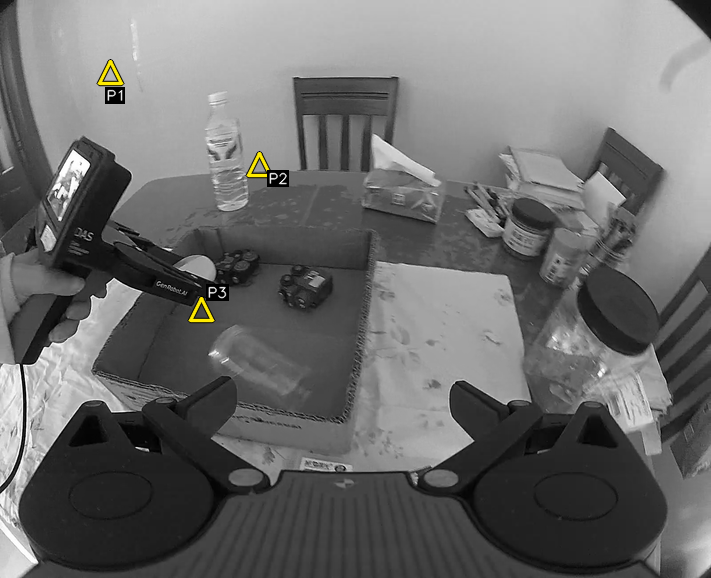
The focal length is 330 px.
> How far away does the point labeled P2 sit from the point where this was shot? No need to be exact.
About 132cm
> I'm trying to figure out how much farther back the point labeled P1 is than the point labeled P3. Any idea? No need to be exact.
About 57cm
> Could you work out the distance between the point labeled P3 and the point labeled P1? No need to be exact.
About 153cm
